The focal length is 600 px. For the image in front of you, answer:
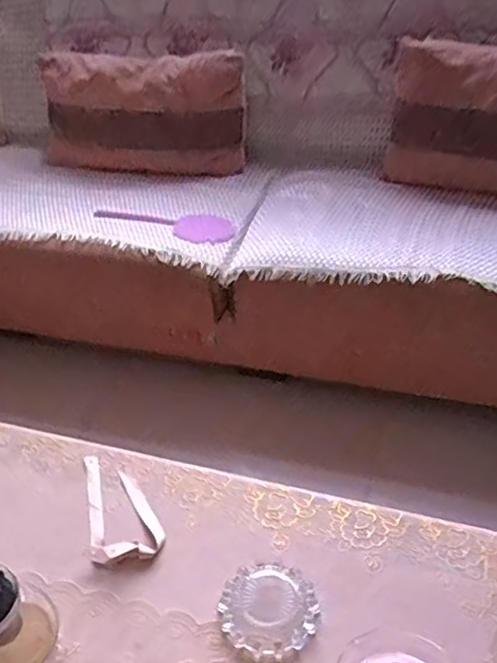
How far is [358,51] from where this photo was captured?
65.37 inches

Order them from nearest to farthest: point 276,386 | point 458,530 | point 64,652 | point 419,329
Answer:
point 64,652
point 458,530
point 419,329
point 276,386

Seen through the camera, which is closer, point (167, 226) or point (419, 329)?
point (419, 329)

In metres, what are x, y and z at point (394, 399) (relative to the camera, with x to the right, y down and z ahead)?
(0.400, 0.193, 1.645)

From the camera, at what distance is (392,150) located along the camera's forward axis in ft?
5.607

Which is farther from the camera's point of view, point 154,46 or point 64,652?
point 154,46

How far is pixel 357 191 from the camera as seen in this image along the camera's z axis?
1.714m

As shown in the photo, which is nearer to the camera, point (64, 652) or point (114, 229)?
point (64, 652)

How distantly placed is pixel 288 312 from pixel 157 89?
2.436ft

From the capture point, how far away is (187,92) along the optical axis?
1.778 metres

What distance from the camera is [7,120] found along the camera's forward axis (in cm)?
197.8

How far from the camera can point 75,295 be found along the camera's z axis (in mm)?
1696

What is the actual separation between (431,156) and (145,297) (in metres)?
0.826

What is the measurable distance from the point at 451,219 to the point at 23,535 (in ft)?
4.025

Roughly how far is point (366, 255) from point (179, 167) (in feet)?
2.346

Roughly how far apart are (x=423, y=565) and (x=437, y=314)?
71.6cm

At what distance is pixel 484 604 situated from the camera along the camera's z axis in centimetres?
72.7

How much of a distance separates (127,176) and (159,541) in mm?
1325

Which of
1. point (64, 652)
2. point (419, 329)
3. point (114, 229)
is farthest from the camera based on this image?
point (114, 229)

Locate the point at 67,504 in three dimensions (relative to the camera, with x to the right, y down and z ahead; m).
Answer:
(-0.276, 0.263, 0.867)

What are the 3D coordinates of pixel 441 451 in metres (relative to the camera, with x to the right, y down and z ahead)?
(0.554, 0.347, 1.692)

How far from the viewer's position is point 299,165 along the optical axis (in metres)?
1.860

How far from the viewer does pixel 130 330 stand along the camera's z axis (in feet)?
5.733
